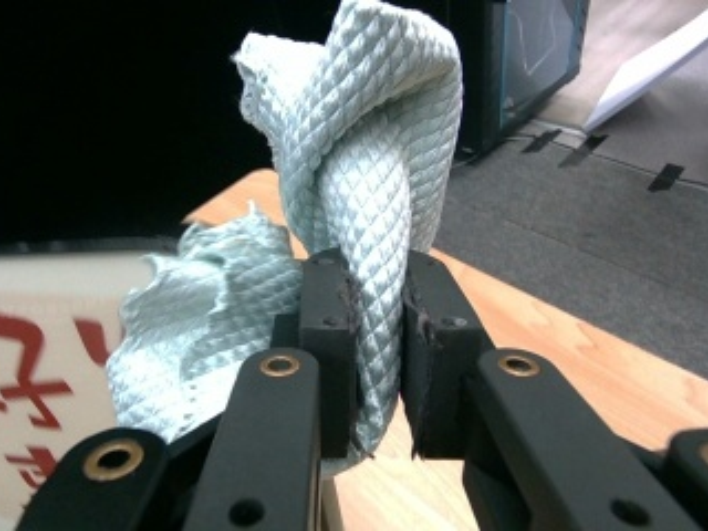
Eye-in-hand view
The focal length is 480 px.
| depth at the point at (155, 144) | 47.2 inches |
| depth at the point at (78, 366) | 5.0 inches |
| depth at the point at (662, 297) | 45.9 inches |
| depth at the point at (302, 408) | 2.4 inches |
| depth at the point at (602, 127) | 65.3 inches |
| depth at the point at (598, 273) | 49.2 inches |
